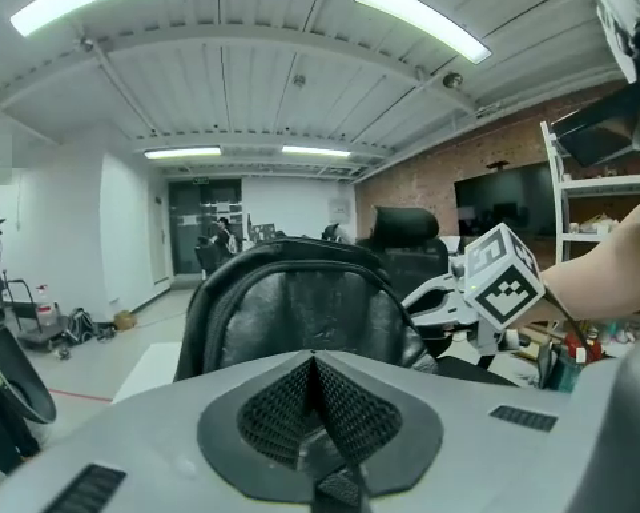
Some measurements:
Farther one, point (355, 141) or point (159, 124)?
point (355, 141)
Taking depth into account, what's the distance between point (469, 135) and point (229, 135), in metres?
3.69 m
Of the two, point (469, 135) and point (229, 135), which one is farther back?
point (229, 135)
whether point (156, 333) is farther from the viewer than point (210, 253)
no
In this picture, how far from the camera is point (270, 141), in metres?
3.09 m
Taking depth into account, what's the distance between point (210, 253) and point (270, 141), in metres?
2.10 m
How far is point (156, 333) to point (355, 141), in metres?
4.37 m
